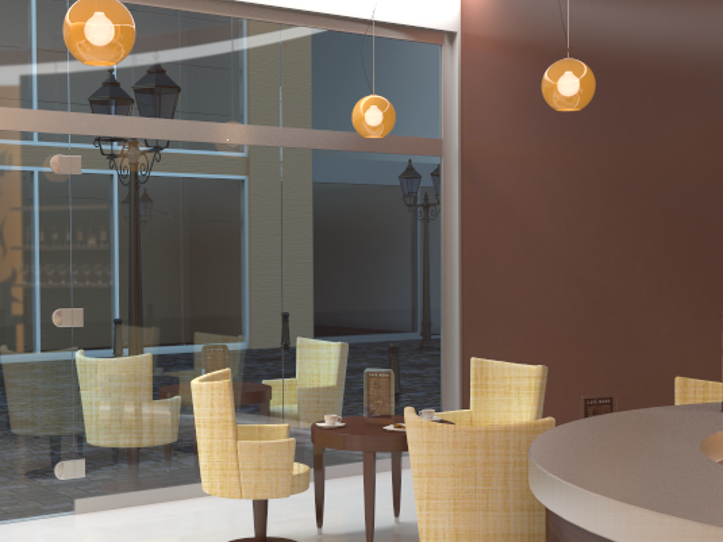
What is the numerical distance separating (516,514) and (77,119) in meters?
4.34

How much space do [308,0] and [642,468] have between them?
6.23 m

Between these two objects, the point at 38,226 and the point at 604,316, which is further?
the point at 604,316

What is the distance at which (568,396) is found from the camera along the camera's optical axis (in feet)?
28.9

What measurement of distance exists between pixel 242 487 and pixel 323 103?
3.48 metres

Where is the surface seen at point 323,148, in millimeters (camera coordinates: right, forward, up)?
(-285, 9034, 924)

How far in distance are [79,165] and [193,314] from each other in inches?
51.6

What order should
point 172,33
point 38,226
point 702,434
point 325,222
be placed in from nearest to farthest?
point 702,434 < point 38,226 < point 172,33 < point 325,222

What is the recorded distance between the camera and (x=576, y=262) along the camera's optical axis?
28.6ft

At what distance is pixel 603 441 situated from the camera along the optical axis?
3759 mm

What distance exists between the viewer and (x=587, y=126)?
8.62 m

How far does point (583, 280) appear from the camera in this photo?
866 cm

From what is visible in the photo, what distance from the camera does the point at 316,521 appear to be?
727cm

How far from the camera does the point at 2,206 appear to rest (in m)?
7.58

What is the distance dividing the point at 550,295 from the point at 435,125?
1.76 meters

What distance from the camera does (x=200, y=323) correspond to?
8.42m

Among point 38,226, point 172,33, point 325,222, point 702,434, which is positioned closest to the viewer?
point 702,434

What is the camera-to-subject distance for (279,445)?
21.6 ft

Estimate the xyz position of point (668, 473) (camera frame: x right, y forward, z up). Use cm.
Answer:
(82, 319, -54)

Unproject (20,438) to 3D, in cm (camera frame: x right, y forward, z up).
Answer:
(-218, 765, -107)

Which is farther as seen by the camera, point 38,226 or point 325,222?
point 325,222

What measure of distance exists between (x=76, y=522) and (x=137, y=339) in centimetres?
128

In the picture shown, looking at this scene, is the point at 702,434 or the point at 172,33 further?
the point at 172,33
